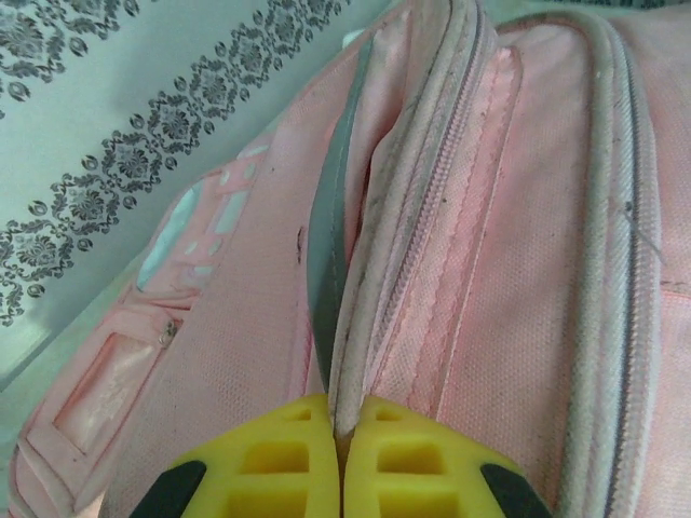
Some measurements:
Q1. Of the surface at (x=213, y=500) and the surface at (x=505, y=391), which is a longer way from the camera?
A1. The surface at (x=505, y=391)

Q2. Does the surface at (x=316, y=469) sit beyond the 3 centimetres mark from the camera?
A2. Yes

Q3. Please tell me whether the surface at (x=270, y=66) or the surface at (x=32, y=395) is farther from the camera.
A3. The surface at (x=270, y=66)

